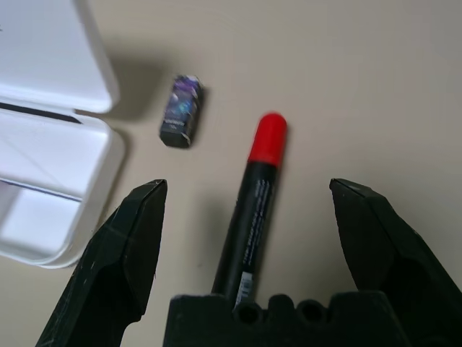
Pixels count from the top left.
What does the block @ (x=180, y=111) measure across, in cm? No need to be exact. 2 centimetres
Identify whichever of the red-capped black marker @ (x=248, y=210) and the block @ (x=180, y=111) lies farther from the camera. the block
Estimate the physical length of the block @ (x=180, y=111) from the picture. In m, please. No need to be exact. 0.04 metres
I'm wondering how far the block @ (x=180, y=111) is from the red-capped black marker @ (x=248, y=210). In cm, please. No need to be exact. 7 centimetres
